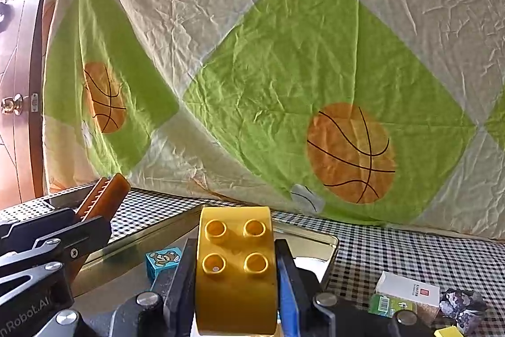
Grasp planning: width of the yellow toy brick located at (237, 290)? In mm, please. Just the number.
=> 30
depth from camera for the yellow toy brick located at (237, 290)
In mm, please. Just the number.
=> 95
